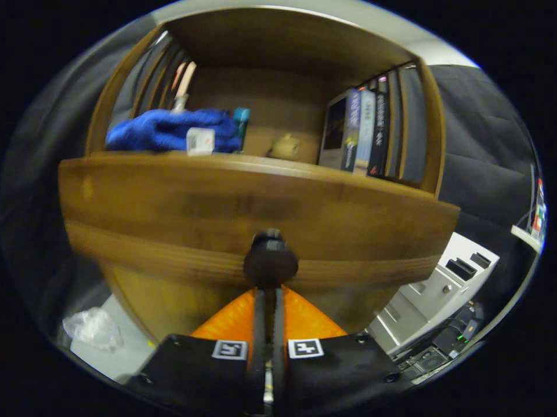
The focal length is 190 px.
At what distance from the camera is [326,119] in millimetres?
532

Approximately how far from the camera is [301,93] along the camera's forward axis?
52.4 cm

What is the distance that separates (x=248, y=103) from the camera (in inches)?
20.64

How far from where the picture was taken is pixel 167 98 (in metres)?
0.355

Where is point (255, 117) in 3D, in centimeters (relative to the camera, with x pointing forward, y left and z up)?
(54.2, 7.0, 33.8)

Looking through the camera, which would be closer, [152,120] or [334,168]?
[152,120]

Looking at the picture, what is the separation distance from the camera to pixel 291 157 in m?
0.501

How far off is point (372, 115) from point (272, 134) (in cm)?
31.6

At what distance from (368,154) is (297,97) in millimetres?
341

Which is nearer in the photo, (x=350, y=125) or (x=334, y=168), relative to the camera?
(x=350, y=125)

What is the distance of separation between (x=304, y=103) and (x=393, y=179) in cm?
40.1

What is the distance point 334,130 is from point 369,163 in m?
0.152

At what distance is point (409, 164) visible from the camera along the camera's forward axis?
34.1 cm

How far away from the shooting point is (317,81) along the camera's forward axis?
509 mm

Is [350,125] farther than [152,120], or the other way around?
[350,125]

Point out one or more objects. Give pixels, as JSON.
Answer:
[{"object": "countertop", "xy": [266, 165]}, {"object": "dark round knob", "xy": [270, 262]}]

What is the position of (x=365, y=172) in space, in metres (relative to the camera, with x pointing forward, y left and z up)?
(0.416, -0.209, 0.101)

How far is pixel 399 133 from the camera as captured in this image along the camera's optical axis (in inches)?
13.67
